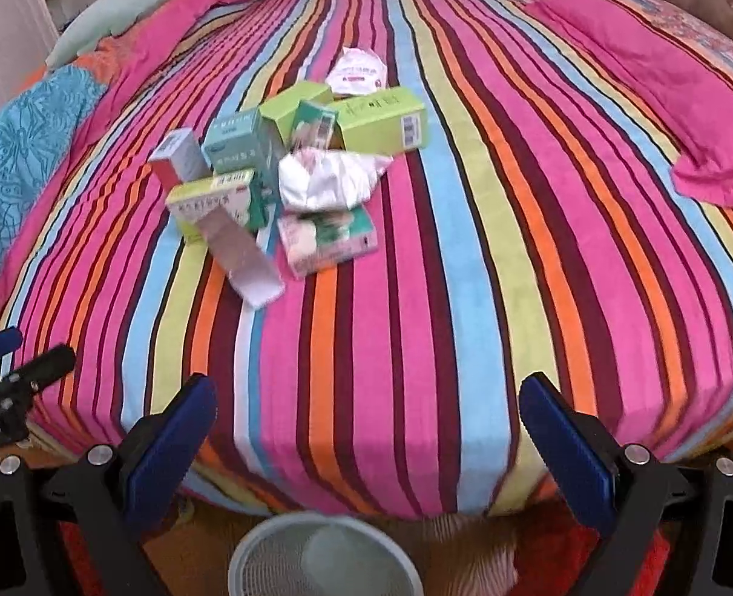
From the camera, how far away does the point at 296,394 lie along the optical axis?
0.242 m

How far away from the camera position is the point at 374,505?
0.994ft

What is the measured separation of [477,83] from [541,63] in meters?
0.149

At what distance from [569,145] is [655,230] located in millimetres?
133

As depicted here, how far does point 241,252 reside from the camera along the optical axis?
24.5cm

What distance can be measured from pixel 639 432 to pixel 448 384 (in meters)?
0.155

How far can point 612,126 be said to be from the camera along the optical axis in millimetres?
336

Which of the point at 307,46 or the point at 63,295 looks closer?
the point at 63,295

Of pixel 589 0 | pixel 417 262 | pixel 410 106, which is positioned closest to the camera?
pixel 417 262

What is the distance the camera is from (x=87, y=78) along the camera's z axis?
20.03 inches

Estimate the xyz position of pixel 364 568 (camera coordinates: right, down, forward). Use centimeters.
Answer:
(-0.5, 44.7, 49.5)

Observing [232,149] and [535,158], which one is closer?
[232,149]

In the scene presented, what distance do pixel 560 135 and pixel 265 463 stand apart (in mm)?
421

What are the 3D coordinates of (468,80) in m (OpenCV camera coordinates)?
(0.138, -0.291, 0.427)

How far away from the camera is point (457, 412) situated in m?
0.222

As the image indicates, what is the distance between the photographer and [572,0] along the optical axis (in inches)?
19.73

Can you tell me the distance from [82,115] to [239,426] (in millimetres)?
689

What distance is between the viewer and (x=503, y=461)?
0.721ft

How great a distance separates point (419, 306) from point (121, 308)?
274mm

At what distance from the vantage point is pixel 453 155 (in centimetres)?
33.9

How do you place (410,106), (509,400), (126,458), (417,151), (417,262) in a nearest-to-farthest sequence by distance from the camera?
(126,458), (509,400), (417,262), (410,106), (417,151)

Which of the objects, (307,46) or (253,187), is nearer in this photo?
(253,187)

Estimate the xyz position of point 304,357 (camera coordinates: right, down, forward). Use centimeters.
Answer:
(-4.2, 4.1, 25.0)
